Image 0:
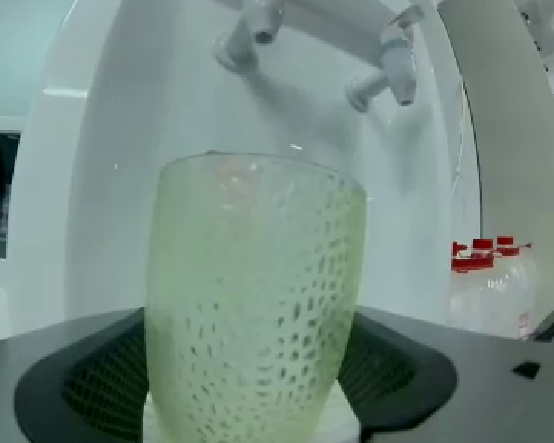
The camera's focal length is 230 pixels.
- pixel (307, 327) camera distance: 7.9 cm
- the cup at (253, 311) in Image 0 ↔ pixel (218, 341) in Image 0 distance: 1.6 cm
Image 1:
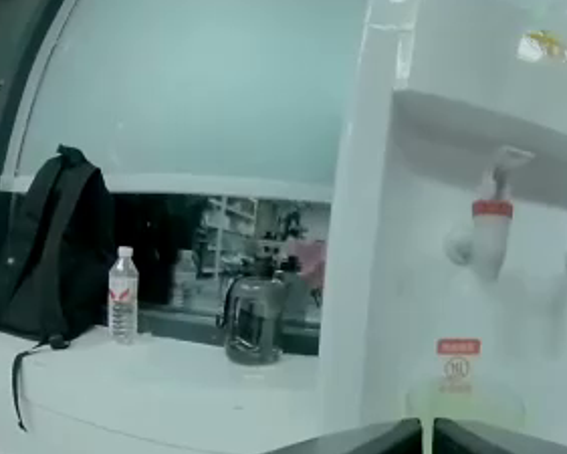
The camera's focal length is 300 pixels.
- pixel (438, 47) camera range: 17.1 cm
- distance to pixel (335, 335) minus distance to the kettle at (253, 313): -45.8 cm
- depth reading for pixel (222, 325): 66.1 cm
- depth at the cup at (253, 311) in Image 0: 7.2 cm
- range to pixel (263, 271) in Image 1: 65.9 cm
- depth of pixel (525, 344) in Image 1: 16.7 cm
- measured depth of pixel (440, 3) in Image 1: 17.5 cm
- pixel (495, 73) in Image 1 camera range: 16.0 cm
